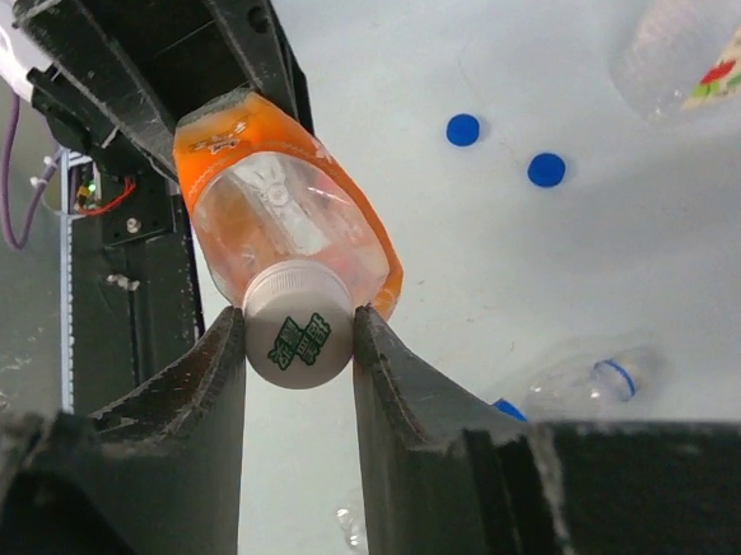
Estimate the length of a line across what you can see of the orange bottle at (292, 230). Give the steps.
Real size ~ 5.4 cm
Edges: (209, 268), (364, 198)
Size in pixels = sqrt((364 - 209)**2 + (268 - 198)**2) = 170 px
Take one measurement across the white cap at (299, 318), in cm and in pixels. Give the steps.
Real size ~ 3.2 cm
Edges: (299, 260), (299, 387)
Size in pixels = 387 - 260 = 127 px
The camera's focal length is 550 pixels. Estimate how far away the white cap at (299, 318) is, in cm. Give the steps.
Depth = focal length * real size / size in pixels = 550 * 3.2 / 127 = 13.9 cm
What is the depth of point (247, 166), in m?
0.172
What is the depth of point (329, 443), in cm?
42.4
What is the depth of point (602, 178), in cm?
47.7
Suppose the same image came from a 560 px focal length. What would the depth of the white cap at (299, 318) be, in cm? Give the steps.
Depth = focal length * real size / size in pixels = 560 * 3.2 / 127 = 14.1 cm
